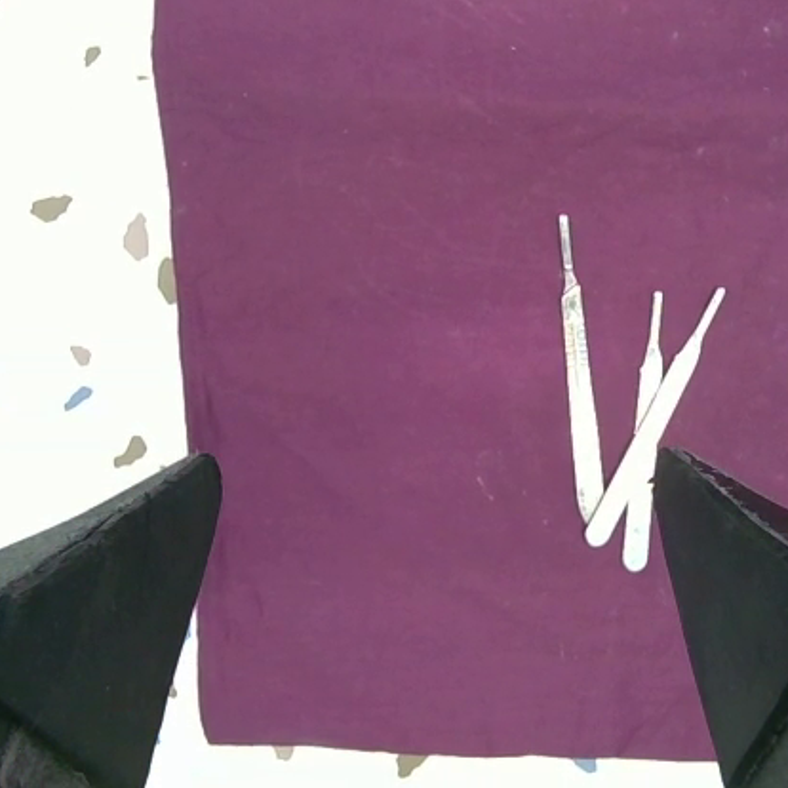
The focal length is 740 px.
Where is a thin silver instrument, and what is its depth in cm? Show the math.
Position in the image: (583, 415)
Edge pixels: (565, 215), (592, 515)
Span in the image = √((592 − 565)² + (515 − 215)²) = 301 px
Physical span ≈ 13.1 cm
Distance = focal length × physical span / span in the image = 740 × 13.1 / 301 = 32.2 cm
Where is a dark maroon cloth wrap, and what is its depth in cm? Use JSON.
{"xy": [413, 65], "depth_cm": 30.5}
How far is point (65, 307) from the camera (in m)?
0.323
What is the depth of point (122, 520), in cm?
10.6
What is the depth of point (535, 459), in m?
0.325
